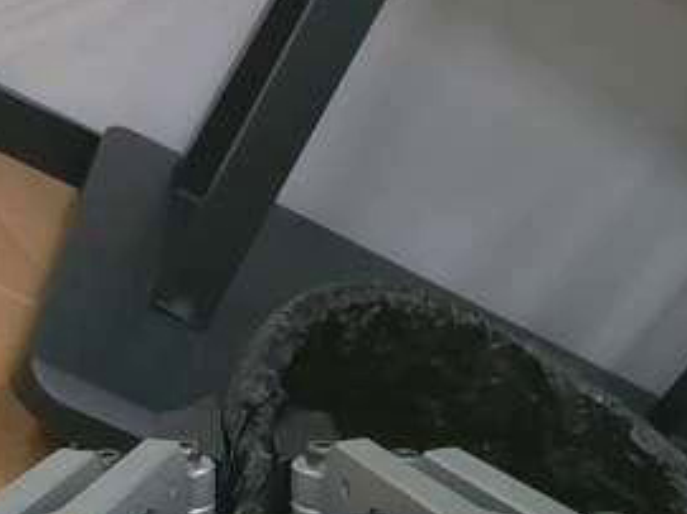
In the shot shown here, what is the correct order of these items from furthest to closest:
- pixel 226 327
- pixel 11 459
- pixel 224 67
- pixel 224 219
pixel 224 67 → pixel 226 327 → pixel 224 219 → pixel 11 459

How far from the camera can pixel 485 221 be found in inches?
41.04

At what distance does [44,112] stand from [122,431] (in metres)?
0.463

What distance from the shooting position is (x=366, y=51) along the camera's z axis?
0.943 m

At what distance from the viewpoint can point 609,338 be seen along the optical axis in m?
1.120

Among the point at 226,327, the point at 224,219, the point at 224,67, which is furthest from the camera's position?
the point at 224,67

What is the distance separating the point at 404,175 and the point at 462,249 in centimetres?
10.5

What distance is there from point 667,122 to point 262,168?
52.4cm

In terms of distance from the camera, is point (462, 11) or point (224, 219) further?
point (462, 11)

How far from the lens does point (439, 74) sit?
0.963 meters

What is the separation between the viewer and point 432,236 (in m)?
1.042

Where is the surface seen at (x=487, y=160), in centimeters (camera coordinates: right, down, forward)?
(13.8, -9.5, 101.1)

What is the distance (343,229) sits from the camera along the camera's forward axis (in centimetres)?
102.0

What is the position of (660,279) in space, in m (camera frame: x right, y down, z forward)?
(0.322, 0.022, 1.096)

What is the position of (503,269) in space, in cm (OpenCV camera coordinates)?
(16.0, 1.3, 107.0)

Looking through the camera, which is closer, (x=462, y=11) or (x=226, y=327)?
(x=226, y=327)

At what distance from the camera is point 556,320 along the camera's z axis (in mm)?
1104

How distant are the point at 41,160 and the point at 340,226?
0.997 feet

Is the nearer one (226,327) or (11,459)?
(11,459)

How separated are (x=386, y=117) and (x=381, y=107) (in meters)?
0.012

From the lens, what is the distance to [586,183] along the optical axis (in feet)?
3.403

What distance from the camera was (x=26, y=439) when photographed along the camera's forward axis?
2.030 feet

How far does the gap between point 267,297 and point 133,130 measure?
238mm
